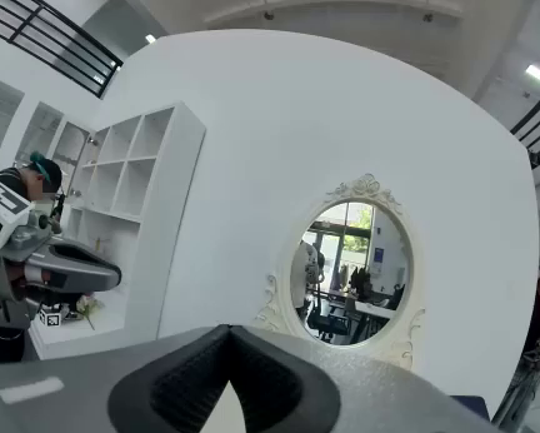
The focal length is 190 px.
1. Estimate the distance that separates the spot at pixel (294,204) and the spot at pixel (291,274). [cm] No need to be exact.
roughly 29 cm
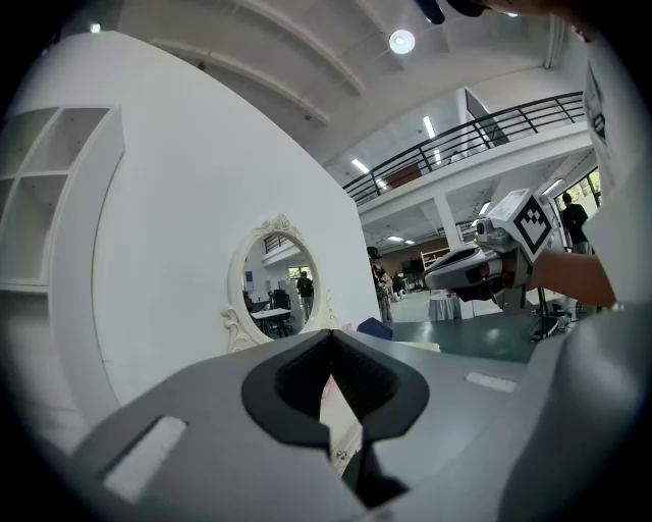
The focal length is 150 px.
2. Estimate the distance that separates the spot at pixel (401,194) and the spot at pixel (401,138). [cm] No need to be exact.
roughly 262 cm
